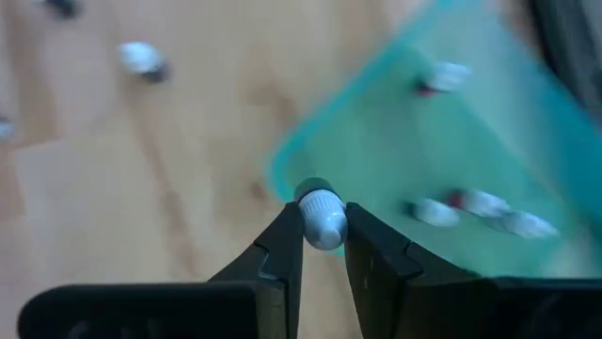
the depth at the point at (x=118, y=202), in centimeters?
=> Maybe 23.6 cm.
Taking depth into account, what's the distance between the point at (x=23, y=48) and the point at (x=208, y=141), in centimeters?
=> roughly 15.4 cm
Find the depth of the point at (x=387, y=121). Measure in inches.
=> That's 10.3 in.
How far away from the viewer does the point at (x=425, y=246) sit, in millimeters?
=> Estimated at 262 mm.
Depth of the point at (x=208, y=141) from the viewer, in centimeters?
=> Approximately 24.5 cm.
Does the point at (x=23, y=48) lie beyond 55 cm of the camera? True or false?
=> False.
